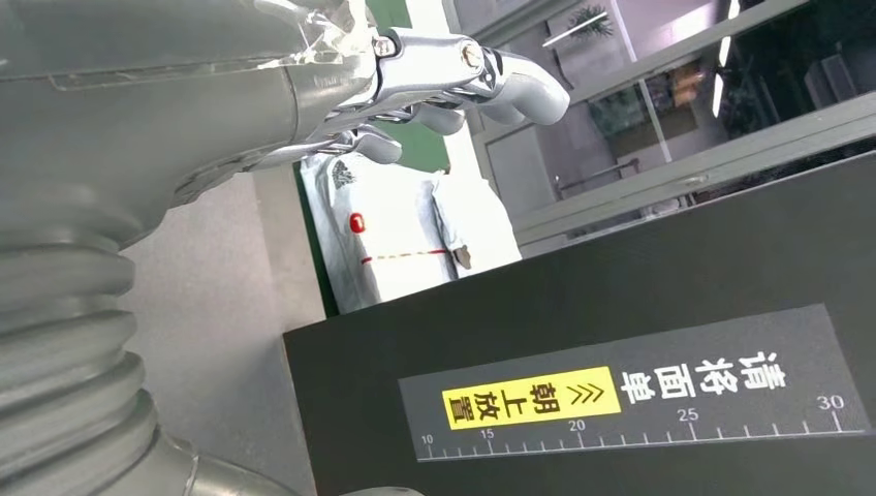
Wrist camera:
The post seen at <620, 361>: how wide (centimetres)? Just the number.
4.6
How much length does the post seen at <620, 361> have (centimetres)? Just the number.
19.3
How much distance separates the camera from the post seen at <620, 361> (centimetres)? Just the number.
19.0
